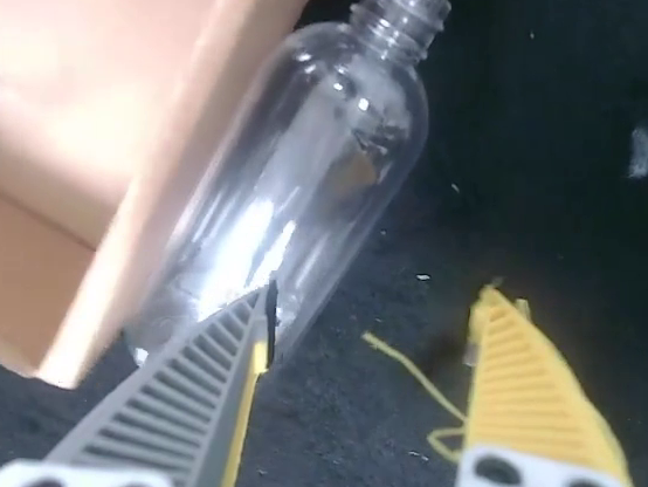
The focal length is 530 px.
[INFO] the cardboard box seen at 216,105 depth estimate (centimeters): 10.9
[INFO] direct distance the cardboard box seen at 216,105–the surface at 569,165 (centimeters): 9.7
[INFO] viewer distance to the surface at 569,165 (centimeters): 14.6
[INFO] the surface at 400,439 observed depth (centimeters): 17.9
